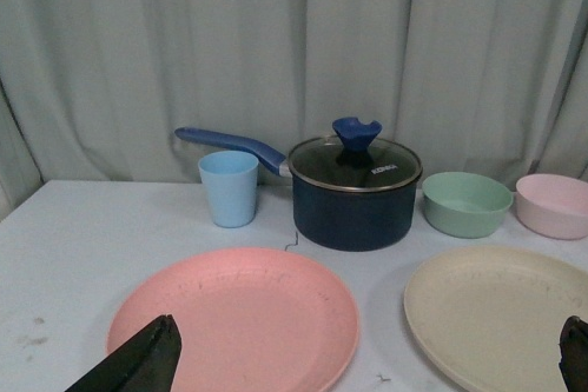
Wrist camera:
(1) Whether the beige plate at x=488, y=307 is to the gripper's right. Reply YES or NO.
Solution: YES.
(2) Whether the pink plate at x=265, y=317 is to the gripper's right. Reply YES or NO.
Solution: NO.
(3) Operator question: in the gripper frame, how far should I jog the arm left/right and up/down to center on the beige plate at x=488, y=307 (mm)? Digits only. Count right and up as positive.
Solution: (170, -252)
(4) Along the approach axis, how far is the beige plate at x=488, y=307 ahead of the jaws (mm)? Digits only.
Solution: 299
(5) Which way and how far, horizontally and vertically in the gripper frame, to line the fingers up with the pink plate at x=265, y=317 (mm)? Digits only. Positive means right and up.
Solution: (-59, -249)
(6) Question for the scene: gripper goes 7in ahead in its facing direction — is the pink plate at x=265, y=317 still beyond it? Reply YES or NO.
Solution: YES.
